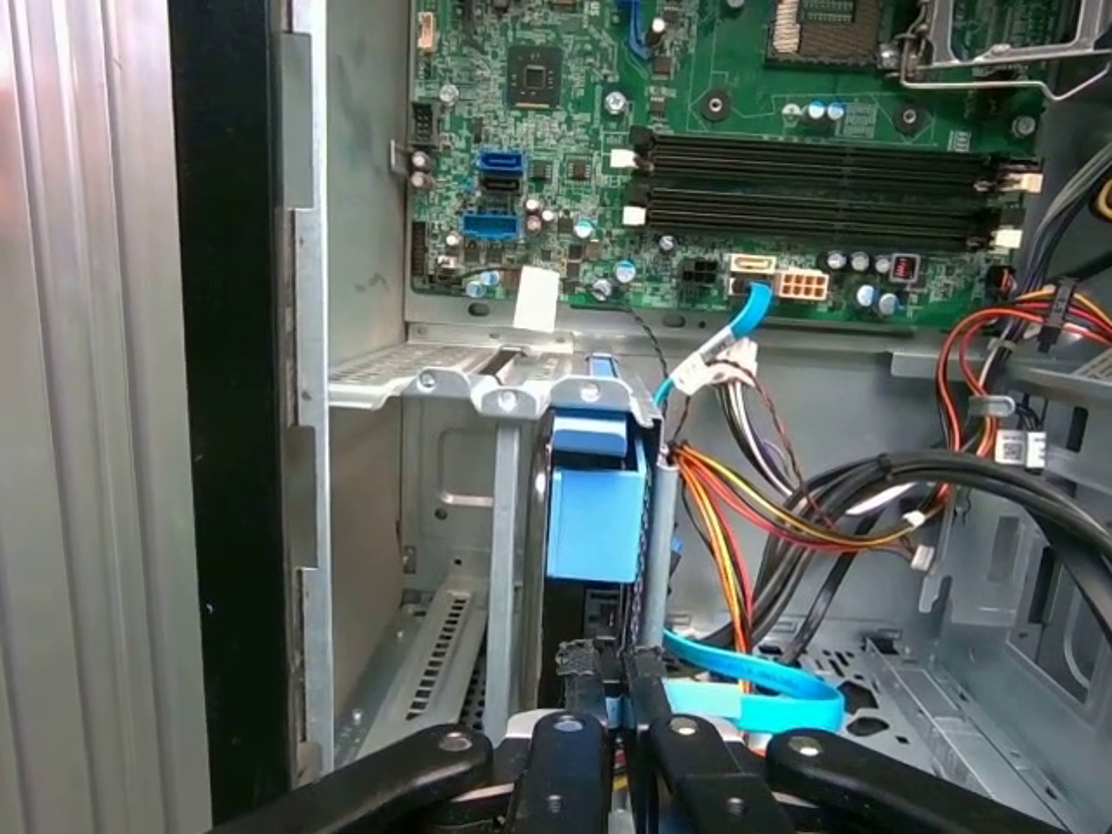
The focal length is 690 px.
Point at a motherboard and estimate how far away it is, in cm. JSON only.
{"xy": [673, 155], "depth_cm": 26.9}
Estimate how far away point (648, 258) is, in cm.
28.1
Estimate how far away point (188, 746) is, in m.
0.364
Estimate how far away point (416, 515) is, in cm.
32.4
